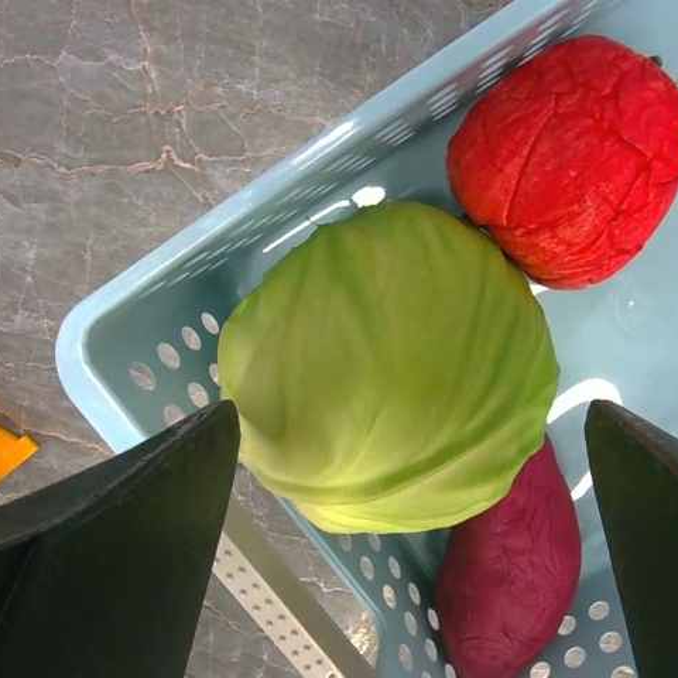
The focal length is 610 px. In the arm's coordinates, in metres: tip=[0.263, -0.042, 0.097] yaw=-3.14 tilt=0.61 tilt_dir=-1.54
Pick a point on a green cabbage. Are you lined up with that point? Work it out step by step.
Green cabbage: pixel (390, 367)
Going straight down, the gripper lands at: (411, 416)
Gap right in the picture ≈ -0.004 m
Gap up in the picture ≈ 0.014 m
Picture right, in the arm's axes = (cos(yaw), sin(yaw)) = (cos(-3.14), sin(-3.14)) = (-1.000, -0.002)
Picture up, in the arm's axes = (-sin(yaw), cos(yaw)) = (0.002, -1.000)
Move = gap right × picture right + gap up × picture up = -0.004 × (-1.000, -0.002) + 0.014 × (0.002, -1.000) = (0.004, -0.014) m
New position = tip + move = (0.263, -0.042) + (0.004, -0.014) = (0.267, -0.056) m
Distance to move = √(0.004² + (-0.014)²) = 0.015 m
Lined up (within 0.02 m)? 0.015 < 0.02, so yes
